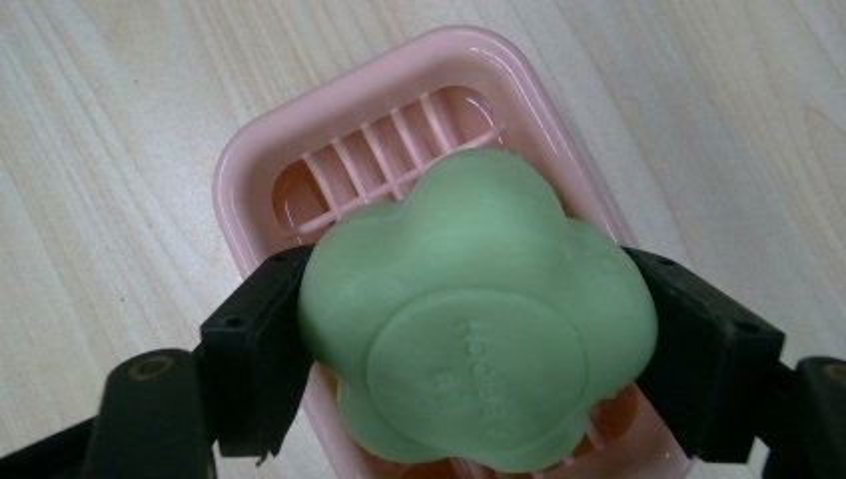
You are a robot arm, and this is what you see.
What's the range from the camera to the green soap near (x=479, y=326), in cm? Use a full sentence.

In camera coordinates, the green soap near (x=479, y=326) has a depth of 6.3 centimeters.

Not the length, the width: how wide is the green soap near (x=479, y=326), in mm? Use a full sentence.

A gripper closing on the green soap near (x=479, y=326) needs an opening of about 53 millimeters.

